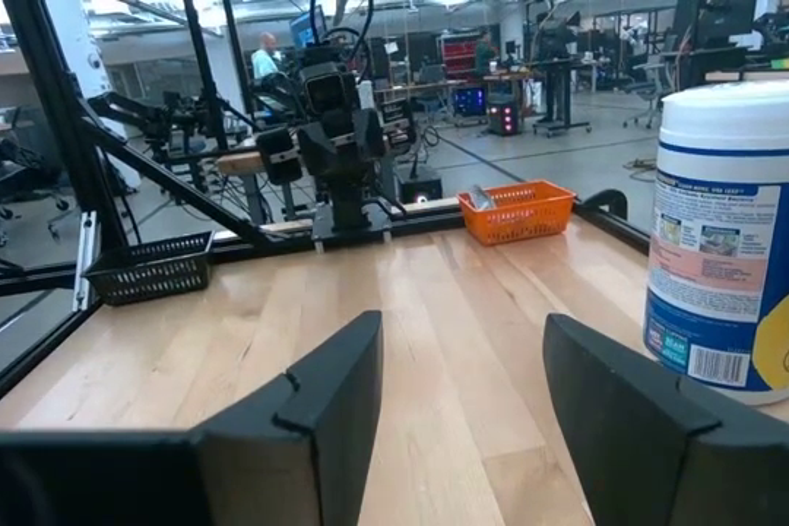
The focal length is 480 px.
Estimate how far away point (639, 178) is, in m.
2.911
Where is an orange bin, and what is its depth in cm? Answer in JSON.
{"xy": [529, 214], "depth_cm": 67.0}
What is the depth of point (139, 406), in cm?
40.7
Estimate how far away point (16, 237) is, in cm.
320.5
